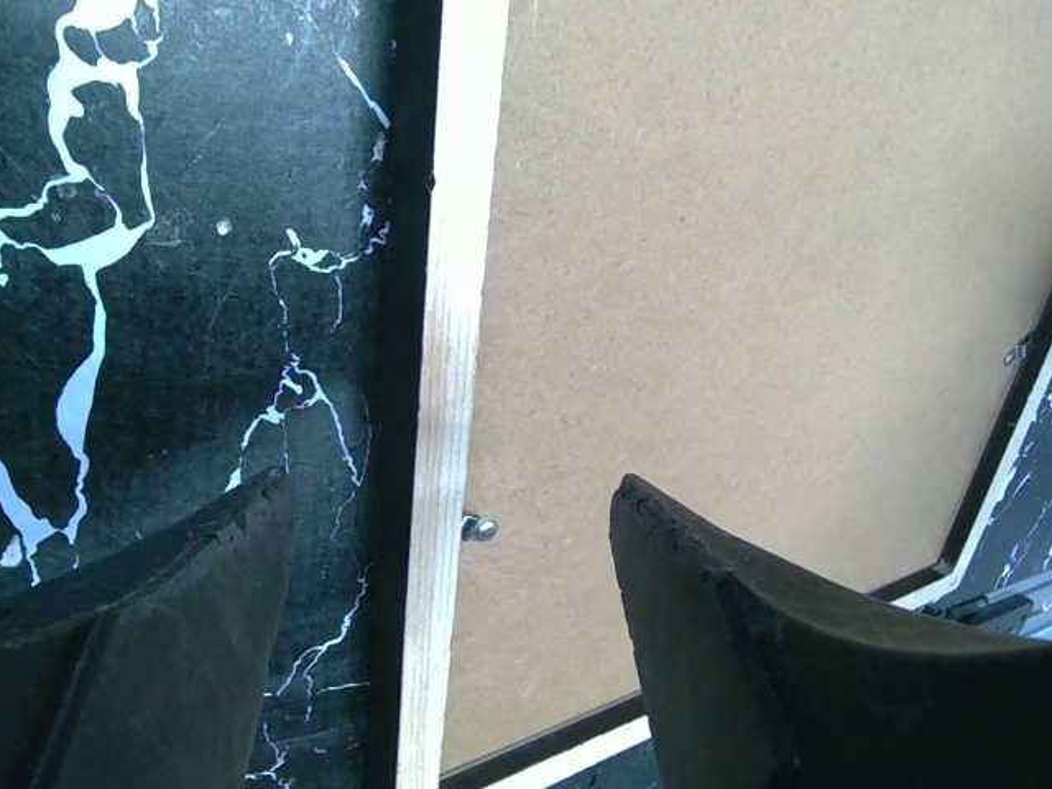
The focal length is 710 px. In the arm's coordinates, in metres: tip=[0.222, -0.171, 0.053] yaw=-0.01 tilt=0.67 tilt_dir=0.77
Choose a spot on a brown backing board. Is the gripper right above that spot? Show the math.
Brown backing board: at (796, 171)
Where the gripper would land: (388, 426)
Gap right in the image ≈ 0.131 m
Gap up in the image ≈ 0.054 m
Image right, in the arm's axes = (cos(yaw), sin(yaw)) = (cos(-0.01), sin(-0.01)) = (1.000, -0.010)
Image up, in the arm's axes = (-sin(yaw), cos(yaw)) = (0.010, 1.000)
Move = gap right · image right + gap up · image up = 0.131 · (1.000, -0.010) + 0.054 · (0.010, 1.000) = (0.132, 0.053) m
New position = tip + move = (0.222, -0.171) + (0.132, 0.053) = (0.354, -0.118) m
Distance to move = √(0.132² + 0.053²) = 0.142 m
Lined up (within 0.02 m)? 0.142 ≥ 0.02, so no
